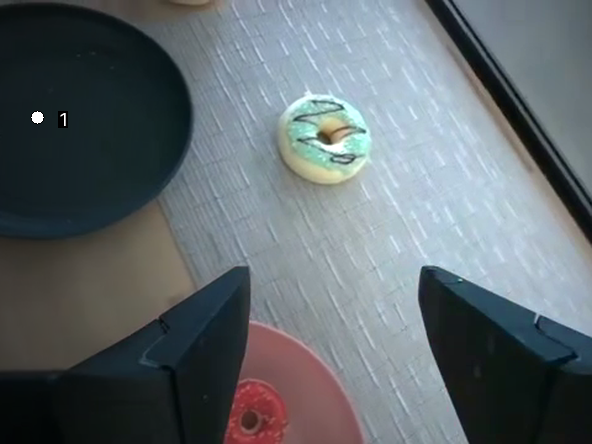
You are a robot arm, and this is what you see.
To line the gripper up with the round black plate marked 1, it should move 21.5cm left and 2.4cm up.
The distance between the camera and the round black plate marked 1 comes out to 30.3cm.
